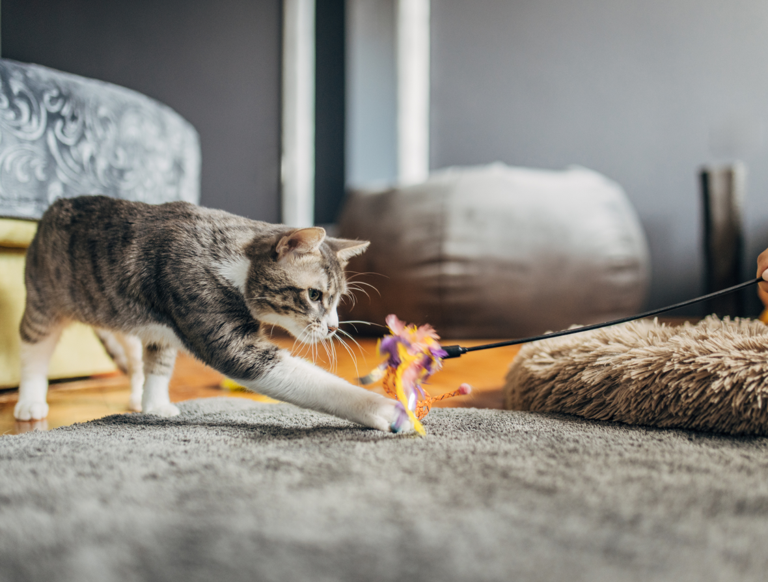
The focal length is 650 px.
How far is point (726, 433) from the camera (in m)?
0.676
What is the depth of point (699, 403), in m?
0.689
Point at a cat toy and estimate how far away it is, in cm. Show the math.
Pixel: (429, 357)
Edges: (362, 381), (761, 280)
Size in pixels = sqrt((761 - 362)**2 + (381 - 280)**2) = 412 px
Actual size ~ 42.4 cm
Depth = focal length * actual size / size in pixels = 650 * 42.4 / 412 = 66.9 cm
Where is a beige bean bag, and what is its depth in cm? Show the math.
Pixel: (498, 251)
Edges: (342, 235), (645, 251)
Size in pixels = sqrt((645 - 342)**2 + (251 - 235)**2) = 303 px
Actual size ~ 77.6 cm
Depth = focal length * actual size / size in pixels = 650 * 77.6 / 303 = 166.5 cm
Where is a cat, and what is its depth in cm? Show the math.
Pixel: (189, 300)
Edges: (26, 269), (392, 401)
Size in pixels = sqrt((392 - 26)**2 + (401 - 269)**2) = 389 px
Actual size ~ 48.4 cm
Depth = focal length * actual size / size in pixels = 650 * 48.4 / 389 = 80.9 cm
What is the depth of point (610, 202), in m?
1.722
